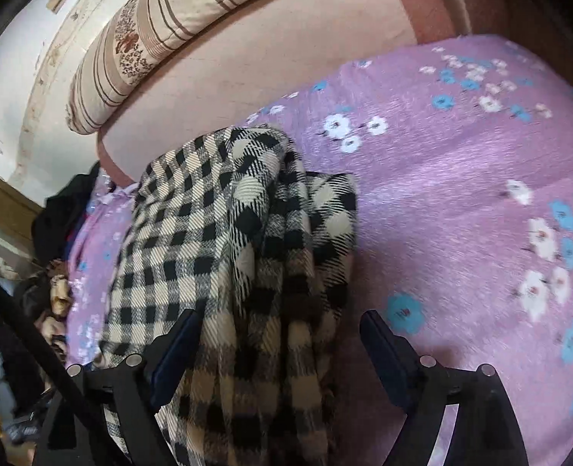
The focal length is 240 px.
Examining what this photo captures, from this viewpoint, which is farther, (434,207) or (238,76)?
(238,76)

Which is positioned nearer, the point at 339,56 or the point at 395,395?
the point at 395,395

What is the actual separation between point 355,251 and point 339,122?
14.4 centimetres

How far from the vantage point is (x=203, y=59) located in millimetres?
279

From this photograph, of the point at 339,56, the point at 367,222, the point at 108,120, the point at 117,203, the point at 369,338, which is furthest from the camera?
the point at 117,203

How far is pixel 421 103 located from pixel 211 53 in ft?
1.017

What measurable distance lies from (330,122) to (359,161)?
0.242 ft

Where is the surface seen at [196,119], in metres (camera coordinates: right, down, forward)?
(-0.158, -0.203, 0.355)

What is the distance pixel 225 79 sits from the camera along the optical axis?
305mm

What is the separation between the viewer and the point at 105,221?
1.487ft

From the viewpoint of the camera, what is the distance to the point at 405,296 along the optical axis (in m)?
0.119

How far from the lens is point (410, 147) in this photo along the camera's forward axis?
6.32 inches

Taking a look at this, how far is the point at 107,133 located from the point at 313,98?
44.3cm

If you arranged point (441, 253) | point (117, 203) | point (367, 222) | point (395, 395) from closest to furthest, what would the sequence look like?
point (395, 395) → point (441, 253) → point (367, 222) → point (117, 203)

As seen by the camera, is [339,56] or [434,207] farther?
[339,56]

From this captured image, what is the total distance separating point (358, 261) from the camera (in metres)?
0.145

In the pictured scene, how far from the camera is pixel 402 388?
2.28 inches

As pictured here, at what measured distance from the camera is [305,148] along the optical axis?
0.729 ft

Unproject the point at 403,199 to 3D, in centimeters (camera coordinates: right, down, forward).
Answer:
(8.1, -2.3, 14.6)

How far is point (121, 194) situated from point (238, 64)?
1.433 ft

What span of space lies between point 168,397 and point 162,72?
443mm

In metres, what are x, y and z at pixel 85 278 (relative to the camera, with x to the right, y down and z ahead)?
(-0.501, 0.108, 0.409)

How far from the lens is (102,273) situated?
0.360 m
